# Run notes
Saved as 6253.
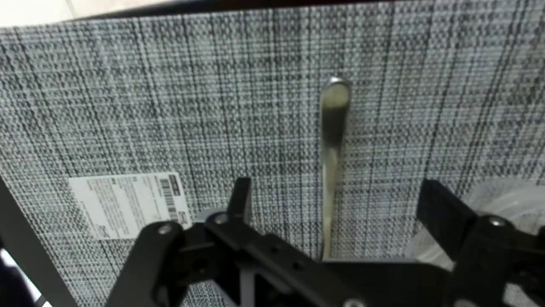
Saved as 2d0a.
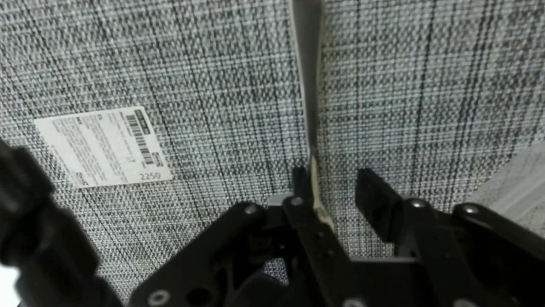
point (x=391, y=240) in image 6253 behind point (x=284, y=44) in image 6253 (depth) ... 5.3 cm
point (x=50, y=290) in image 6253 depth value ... 21.4 cm
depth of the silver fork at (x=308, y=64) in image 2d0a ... 13.5 cm
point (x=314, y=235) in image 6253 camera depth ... 18.4 cm
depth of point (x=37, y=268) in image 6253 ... 20.3 cm
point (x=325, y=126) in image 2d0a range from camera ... 15.1 cm
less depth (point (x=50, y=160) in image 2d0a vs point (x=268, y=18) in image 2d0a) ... Point (x=268, y=18) in image 2d0a
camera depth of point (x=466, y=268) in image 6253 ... 8.3 cm
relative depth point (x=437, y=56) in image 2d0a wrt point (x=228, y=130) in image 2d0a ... -2.6 cm
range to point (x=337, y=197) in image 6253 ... 17.0 cm
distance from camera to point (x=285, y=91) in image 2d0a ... 14.2 cm
